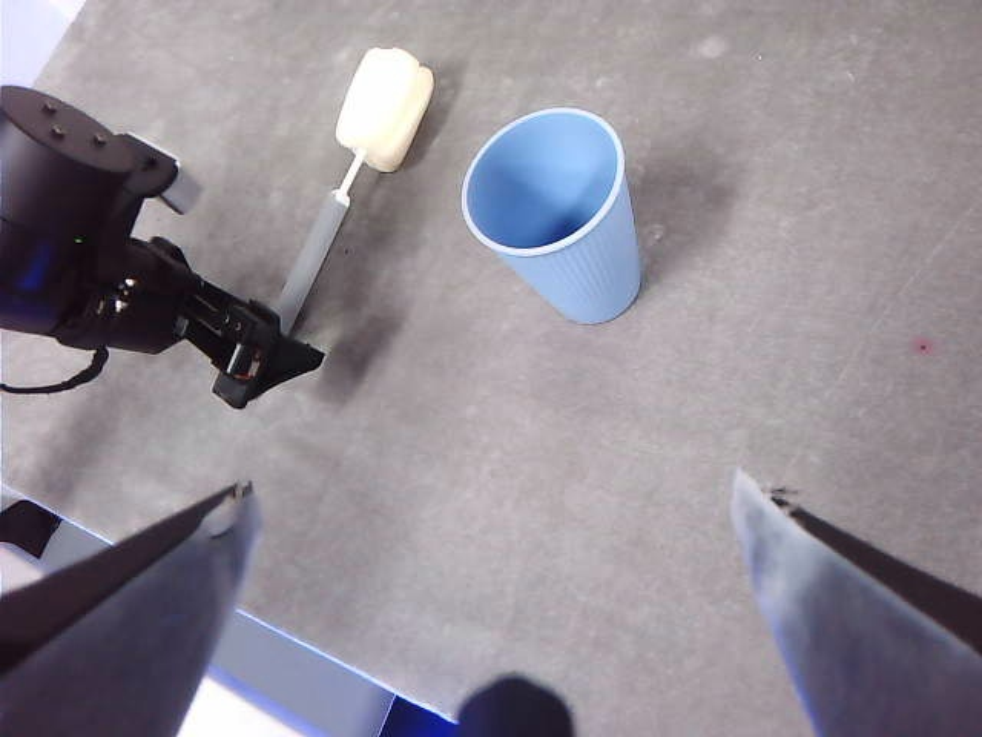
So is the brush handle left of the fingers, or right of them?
Left.
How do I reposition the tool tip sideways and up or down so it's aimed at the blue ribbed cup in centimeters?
Right by 2.4 cm, up by 1.8 cm.
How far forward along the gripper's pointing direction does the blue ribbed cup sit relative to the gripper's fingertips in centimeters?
28.9 cm.
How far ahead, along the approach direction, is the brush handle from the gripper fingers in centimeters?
38.2 cm.
